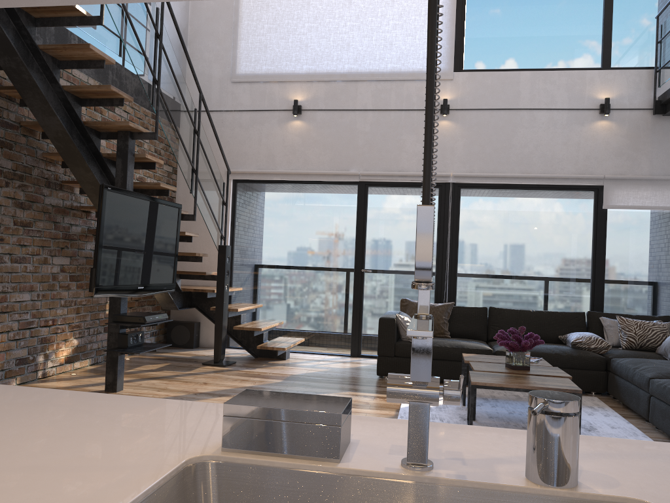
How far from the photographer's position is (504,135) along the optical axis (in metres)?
6.47

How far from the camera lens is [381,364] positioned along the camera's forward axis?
5427mm

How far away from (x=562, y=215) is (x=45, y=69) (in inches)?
204

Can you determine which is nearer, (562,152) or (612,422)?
(612,422)

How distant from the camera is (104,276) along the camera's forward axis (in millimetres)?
3959

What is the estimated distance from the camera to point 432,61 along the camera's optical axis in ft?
2.39

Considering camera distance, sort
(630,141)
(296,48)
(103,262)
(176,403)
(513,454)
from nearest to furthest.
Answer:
(513,454), (176,403), (103,262), (630,141), (296,48)

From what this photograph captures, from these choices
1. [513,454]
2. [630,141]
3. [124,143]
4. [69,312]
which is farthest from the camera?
[630,141]

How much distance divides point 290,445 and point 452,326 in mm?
5230

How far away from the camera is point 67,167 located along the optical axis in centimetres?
488

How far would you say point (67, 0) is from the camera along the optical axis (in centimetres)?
273

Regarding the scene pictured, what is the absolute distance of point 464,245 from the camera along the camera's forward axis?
260 inches

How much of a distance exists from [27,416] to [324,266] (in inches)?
226

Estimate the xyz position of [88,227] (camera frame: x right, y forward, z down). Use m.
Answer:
(-2.27, 5.34, -0.30)

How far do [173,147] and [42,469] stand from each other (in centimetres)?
429

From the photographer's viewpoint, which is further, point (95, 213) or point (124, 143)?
point (95, 213)

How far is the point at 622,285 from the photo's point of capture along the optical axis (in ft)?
20.7

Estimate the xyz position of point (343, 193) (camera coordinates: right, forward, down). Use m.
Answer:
(0.10, 6.83, -0.79)

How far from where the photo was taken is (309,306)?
6870 mm

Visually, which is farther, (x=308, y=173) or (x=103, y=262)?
(x=308, y=173)

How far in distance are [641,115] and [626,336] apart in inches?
97.6

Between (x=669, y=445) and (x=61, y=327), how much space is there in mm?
4929

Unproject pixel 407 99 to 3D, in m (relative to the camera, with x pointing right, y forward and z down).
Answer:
(0.83, 6.66, -1.84)
